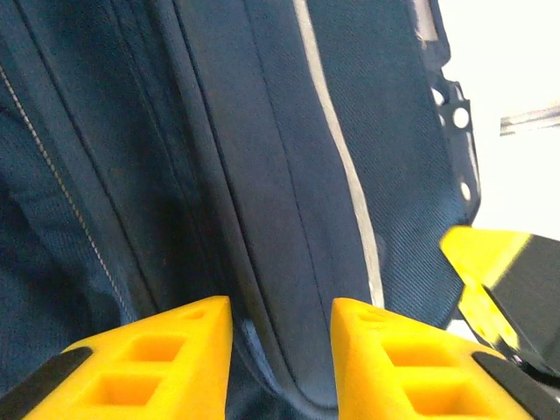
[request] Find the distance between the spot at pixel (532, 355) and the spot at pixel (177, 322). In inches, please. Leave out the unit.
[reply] 6.5
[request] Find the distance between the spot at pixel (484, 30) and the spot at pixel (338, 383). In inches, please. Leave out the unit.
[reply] 24.7
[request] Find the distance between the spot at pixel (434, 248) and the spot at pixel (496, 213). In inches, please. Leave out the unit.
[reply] 23.6
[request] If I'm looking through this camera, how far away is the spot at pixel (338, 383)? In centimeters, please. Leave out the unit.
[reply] 9.0
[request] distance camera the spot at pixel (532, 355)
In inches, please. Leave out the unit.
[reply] 6.1
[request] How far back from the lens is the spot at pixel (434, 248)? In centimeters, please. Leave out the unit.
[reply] 18.8
